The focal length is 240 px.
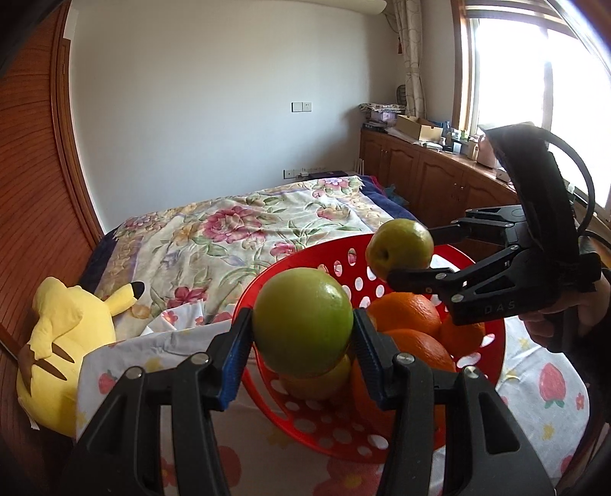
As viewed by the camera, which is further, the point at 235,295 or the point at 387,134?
the point at 387,134

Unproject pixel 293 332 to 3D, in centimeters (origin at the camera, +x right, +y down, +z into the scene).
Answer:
(-0.4, 3.2, 9.1)

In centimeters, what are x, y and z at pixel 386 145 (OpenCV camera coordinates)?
(67.4, -87.7, 169.7)

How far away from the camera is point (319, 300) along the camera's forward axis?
9.7cm

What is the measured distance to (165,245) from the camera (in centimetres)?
85.2

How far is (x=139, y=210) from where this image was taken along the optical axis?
1645 mm

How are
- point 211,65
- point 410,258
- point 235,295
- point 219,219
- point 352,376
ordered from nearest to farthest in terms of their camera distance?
point 352,376, point 410,258, point 235,295, point 219,219, point 211,65

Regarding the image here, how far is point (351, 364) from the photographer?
0.15 meters

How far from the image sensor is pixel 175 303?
625mm

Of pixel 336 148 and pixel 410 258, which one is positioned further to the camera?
pixel 336 148

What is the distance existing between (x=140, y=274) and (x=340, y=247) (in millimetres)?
753

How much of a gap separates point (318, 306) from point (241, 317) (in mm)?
37

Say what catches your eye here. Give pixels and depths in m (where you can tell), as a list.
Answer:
- red perforated basket [328,431]: 0.129 m
- pear [401,246]: 0.170 m
- round green apple [302,322]: 0.092 m
- yellow plush toy [57,343]

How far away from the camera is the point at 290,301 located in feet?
0.32

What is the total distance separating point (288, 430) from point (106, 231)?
2370 millimetres

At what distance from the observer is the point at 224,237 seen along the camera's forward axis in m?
0.91

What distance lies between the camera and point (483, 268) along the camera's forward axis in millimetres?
120

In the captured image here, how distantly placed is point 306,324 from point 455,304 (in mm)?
88
